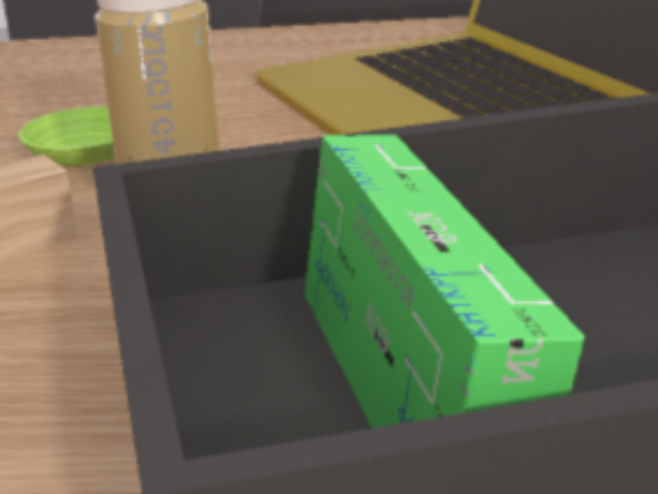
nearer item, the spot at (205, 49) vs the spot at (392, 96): The spot at (205, 49)
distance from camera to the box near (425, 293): 14 in
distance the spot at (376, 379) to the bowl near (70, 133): 17 in
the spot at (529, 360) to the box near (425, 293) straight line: 2 in
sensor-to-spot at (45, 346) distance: 20 in
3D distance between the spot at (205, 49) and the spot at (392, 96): 10 in
